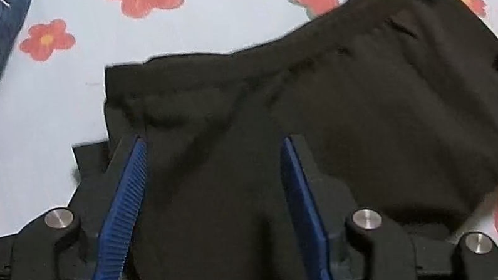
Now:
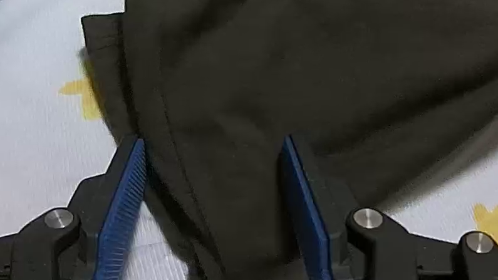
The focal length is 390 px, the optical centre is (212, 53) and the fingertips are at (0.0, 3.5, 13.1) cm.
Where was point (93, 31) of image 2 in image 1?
[84, 161]
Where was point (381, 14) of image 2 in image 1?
[363, 135]
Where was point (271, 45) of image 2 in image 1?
[256, 174]
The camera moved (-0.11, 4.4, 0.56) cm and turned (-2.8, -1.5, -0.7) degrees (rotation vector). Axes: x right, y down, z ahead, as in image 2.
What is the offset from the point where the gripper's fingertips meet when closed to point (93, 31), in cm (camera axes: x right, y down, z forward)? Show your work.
In image 1: (84, 161)
Lens distortion: large, but it has little effect on this depth
Corrected for the turn = (84, 161) rotated by (2.8, 1.5, 0.7) degrees = (96, 138)
Parallax in y = 138 − 31 = 107 px
Pixels from centre = 138 − 53 = 85 px
Depth = (focal length × move down − pixels from centre × move ahead) ÷ parallax = (390 × 4.4 − 85 × 0.56) ÷ 107 = (1716 − 47.6) ÷ 107 = 1668.4 ÷ 107 = 15.6 cm
Right of the camera = (x − centre x) × depth ÷ focal length = (93 − 212) × 15.6 ÷ 390 = -4.8 cm
Down from the camera = (y − centre y) × depth ÷ focal length = (31 − 53) × 15.6 ÷ 390 = -0.9 cm
Offset = (right, down, depth) − fingertips = (-4.8, -0.9, 15.6) − (0.0, 3.5, 13.1) = (-4.8, -4.4, 2.5) cm
Between the fingers? no
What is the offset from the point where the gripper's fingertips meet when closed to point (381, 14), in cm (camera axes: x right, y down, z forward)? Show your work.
In image 1: (363, 135)
Lens distortion: too large to triangulate
Estimated depth ≈ 14.7 cm
Right of the camera ≈ 6.9 cm
Down from the camera ≈ -1.6 cm
Offset = (right, down, depth) − fingertips = (6.9, -1.6, 14.7) − (0.0, 3.5, 13.1) = (6.9, -5.1, 1.6) cm
Between the fingers? no
